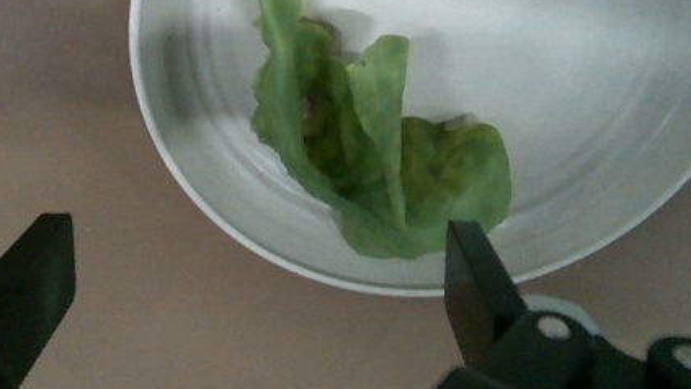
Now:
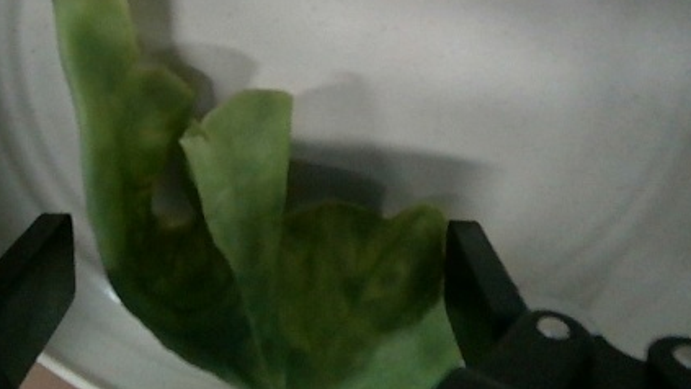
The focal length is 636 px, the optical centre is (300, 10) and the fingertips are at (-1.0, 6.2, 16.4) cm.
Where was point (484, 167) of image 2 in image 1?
[518, 96]
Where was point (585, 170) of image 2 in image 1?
[583, 100]
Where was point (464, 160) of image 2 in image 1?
[506, 91]
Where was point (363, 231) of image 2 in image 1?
[438, 136]
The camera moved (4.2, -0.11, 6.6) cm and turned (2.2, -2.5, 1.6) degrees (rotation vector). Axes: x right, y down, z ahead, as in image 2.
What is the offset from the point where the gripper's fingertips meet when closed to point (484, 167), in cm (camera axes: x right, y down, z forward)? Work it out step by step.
In image 1: (518, 96)
Lens distortion: small
With the camera's turn undone = (518, 96) rotated by (-2.2, 2.5, -1.6) degrees = (554, 116)
Shift in x = 554 - 484 = 70 px
Pixels from centre = 554 - 300 = 254 px
Depth = (focal length × move right - pixels from centre × move ahead) / shift = (636 × 4.2 - 254 × 6.6) / 70 = (2671.2 - 1676.4) / 70 = 994.8 / 70 = 14.2 cm
Right of the camera = (x - centre x) × depth / focal length = (484 - 300) × 14.2 / 636 = 4.1 cm
Down from the camera = (y - centre y) × depth / focal length = (167 - 10) × 14.2 / 636 = 3.5 cm
From the fingertips = (right, down, depth) - fingertips = (4.1, 3.5, 14.2) - (-1.0, 6.2, 16.4) = (5.1, -2.7, -2.2) cm
Between the fingers? no
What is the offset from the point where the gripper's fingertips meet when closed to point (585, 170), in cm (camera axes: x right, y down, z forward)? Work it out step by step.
In image 1: (583, 100)
Lens distortion: small
With the camera's turn undone = (583, 100) rotated by (-2.2, 2.5, -1.6) degrees = (622, 119)
Shift in y = 119 - 170 = -51 px
Pixels from centre = 119 - 10 = 109 px
Depth = (focal length × move down - pixels from centre × move ahead) / shift = (636 × (-0.11) - 109 × 6.6) / (-51) = (-69.96 - 719.4) / (-51) = -789.36 / (-51) = 15.5 cm
Right of the camera = (x - centre x) × depth / focal length = (585 - 300) × 15.5 / 636 = 6.9 cm
Down from the camera = (y - centre y) × depth / focal length = (170 - 10) × 15.5 / 636 = 3.9 cm
From the fingertips = (right, down, depth) - fingertips = (6.9, 3.9, 15.5) - (-1.0, 6.2, 16.4) = (7.9, -2.3, -0.9) cm
Between the fingers? no
